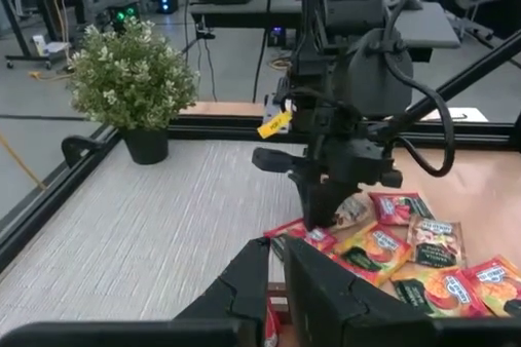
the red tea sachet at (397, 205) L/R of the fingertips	right
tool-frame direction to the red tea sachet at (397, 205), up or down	down
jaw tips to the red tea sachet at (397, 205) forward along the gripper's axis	12.8 inches
